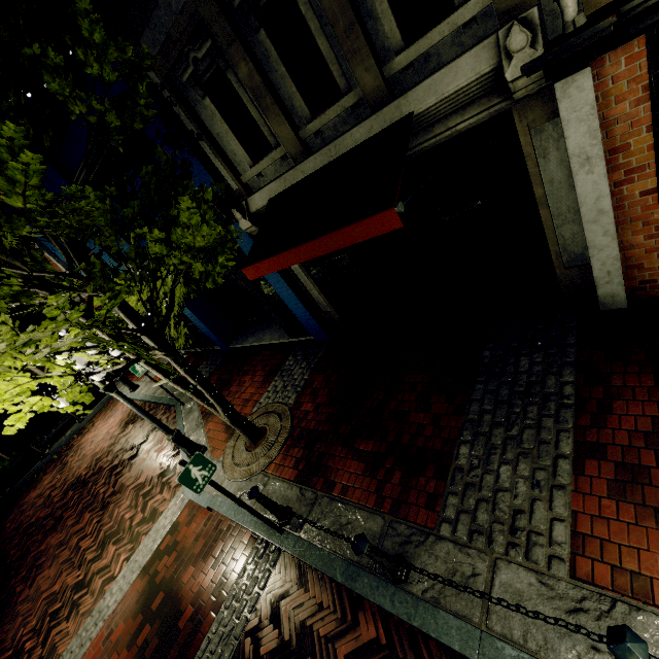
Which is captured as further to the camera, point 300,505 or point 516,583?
point 300,505

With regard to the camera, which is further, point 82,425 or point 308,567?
point 82,425

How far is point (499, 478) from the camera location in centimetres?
385

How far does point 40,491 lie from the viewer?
12.3m

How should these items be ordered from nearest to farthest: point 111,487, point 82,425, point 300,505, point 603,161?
point 603,161 < point 300,505 < point 111,487 < point 82,425

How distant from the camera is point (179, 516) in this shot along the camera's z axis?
267 inches

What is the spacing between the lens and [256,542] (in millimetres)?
5250

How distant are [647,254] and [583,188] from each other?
4.26 feet

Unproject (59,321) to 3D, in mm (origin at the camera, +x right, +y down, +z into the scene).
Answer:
(-2551, -73, 3109)

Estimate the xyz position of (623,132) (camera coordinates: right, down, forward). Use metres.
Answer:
(3.08, -2.06, 3.45)

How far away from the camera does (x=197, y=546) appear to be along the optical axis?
5.89m

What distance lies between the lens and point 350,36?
3.98 m

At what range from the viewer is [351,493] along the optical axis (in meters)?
4.81

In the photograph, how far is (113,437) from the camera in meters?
12.2

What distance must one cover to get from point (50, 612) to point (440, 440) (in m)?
8.78

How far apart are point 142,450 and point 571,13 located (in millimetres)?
12428

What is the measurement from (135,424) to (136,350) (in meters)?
10.4

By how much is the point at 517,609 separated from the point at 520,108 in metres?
4.89

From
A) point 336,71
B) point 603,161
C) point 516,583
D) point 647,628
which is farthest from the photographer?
point 336,71

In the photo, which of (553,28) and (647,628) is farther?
(553,28)

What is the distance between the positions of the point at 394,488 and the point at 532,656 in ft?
6.60

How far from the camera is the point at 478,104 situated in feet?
12.6

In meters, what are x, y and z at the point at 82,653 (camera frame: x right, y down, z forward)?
(-4.16, 5.46, 5.56)
